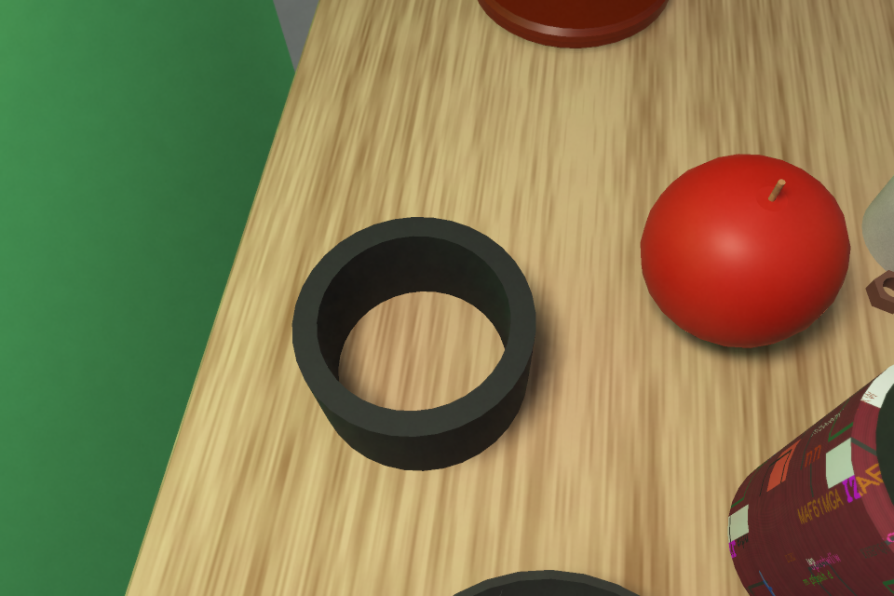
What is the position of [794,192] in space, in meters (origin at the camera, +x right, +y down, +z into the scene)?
(0.131, -0.040, 0.267)

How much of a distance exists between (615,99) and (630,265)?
4.18 inches

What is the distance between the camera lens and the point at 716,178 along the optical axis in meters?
0.28

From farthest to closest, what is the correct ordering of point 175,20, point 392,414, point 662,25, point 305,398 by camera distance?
1. point 175,20
2. point 662,25
3. point 305,398
4. point 392,414

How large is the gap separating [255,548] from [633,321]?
0.623 feet

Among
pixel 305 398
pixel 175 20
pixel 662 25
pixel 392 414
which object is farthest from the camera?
pixel 175 20

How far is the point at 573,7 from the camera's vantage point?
0.41m

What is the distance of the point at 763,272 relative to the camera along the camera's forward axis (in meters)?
0.26

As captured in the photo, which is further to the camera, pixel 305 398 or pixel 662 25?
pixel 662 25

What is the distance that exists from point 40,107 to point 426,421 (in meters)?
0.33

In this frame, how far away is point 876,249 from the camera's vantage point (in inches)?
13.09

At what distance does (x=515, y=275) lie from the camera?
0.28 metres

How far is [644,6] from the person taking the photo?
40.3 centimetres

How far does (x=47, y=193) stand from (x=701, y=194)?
0.38 meters

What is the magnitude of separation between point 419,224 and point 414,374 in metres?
0.07

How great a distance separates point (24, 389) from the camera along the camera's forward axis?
43.2cm

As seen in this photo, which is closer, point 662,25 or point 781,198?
point 781,198

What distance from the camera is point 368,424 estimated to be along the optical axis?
0.26m

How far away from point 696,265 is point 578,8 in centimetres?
20.4

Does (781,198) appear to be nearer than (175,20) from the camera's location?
Yes

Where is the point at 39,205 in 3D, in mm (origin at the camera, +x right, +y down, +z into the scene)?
(-246, -56, 428)

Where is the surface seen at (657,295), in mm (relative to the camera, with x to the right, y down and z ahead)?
(87, -1, 294)

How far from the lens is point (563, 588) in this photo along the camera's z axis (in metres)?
0.25
